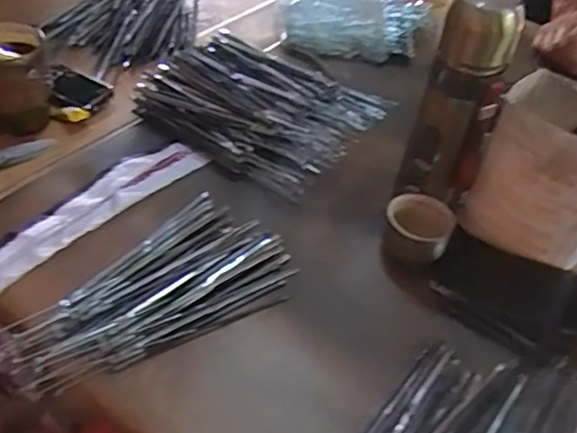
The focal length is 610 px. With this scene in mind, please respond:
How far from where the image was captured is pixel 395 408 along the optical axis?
0.495m

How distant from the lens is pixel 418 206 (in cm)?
60.9

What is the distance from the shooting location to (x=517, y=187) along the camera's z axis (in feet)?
1.854

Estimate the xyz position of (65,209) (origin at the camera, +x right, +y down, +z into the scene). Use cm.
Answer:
(-22.5, -0.7, 60.6)

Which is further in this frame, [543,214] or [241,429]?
[543,214]

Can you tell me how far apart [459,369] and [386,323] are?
7.5 cm

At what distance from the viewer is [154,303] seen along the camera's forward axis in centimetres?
53.2

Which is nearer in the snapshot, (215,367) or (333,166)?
(215,367)

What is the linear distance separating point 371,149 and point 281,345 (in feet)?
0.928

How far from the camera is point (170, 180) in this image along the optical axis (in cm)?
66.2

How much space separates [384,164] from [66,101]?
390 mm

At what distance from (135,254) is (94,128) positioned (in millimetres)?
230

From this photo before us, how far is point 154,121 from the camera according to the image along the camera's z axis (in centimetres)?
72.1

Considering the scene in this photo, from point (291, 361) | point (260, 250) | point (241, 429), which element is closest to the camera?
point (241, 429)

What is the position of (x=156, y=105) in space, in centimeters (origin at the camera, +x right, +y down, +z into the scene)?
(-15.9, -13.4, 72.9)

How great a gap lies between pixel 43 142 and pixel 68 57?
0.179 meters

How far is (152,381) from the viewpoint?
492 millimetres

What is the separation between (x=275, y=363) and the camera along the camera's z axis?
1.714 feet

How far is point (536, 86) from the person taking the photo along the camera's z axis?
0.588m

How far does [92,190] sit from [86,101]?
16.9cm

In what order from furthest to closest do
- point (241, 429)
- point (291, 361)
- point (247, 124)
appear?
point (247, 124) → point (291, 361) → point (241, 429)

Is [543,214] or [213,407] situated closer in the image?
[213,407]

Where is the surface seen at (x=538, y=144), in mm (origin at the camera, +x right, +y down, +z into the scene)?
(215, -62, 531)
